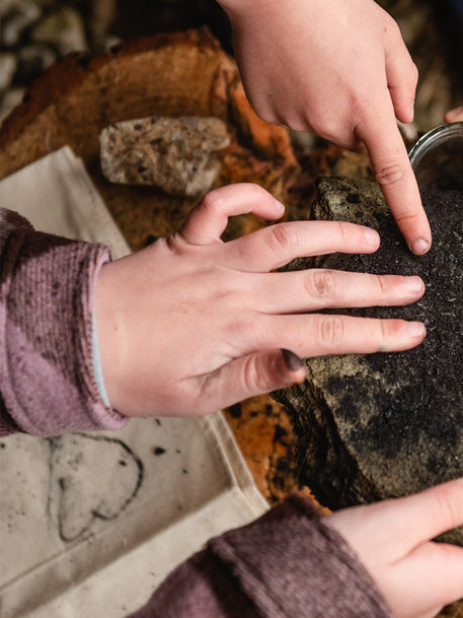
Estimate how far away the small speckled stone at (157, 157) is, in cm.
60.9
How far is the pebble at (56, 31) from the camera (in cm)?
84.7
